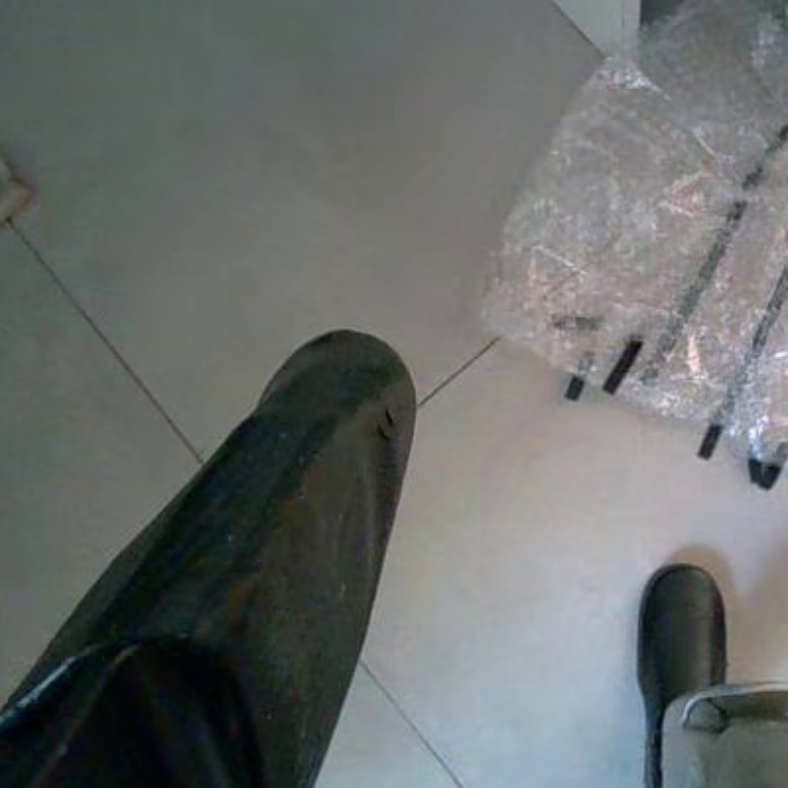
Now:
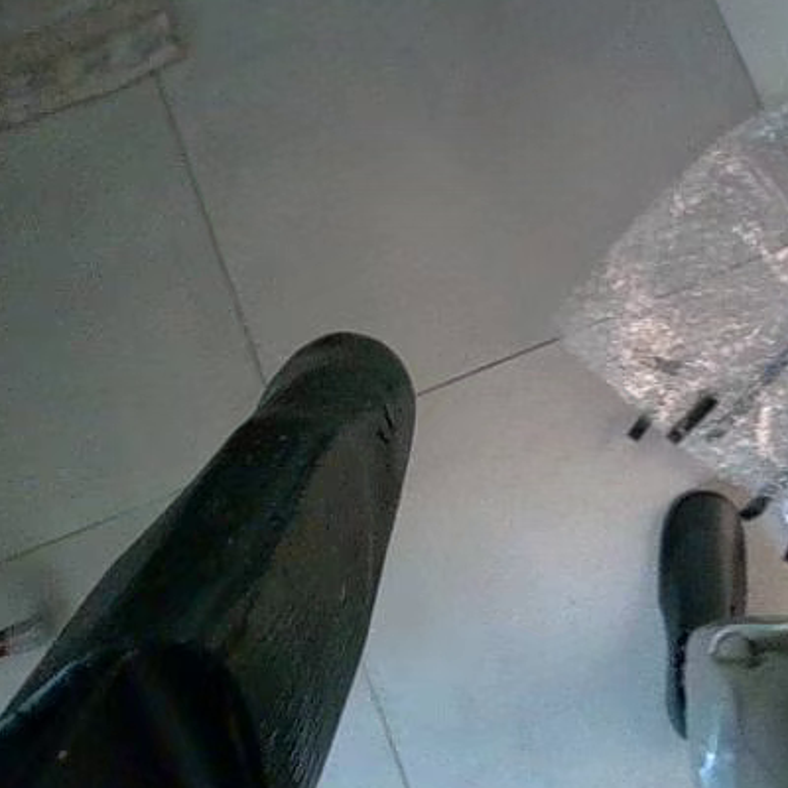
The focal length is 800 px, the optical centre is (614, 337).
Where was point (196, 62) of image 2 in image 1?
[45, 199]
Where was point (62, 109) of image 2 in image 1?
out of view
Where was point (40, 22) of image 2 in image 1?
out of view
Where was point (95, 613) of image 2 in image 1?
on the gripper
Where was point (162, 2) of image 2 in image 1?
out of view
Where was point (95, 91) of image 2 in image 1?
out of view
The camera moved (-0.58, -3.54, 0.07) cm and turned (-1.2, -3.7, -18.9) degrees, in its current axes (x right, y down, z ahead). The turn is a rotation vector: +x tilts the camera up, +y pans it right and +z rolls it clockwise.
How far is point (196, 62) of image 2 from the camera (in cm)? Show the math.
In image 1: (45, 199)
Lens distortion: small
Corrected for the turn = (45, 199) rotated by (1.2, 3.7, 18.9) degrees = (190, 25)
Disparity in y = 25 − 62 = -37 px
Pixels from centre = 25 − 337 = -312 px
Depth = (focal length × move down − pixels from centre × move ahead) ÷ disparity = (800 × (-3.54) − (-312) × 0.07) ÷ (-37) = (-2832 − (-21.84)) ÷ (-37) = -2810.16 ÷ (-37) = 76.0 cm
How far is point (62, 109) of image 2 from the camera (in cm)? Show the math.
In image 1: out of view, so can't triangulate
Depth by eye ≈ 75.5 cm
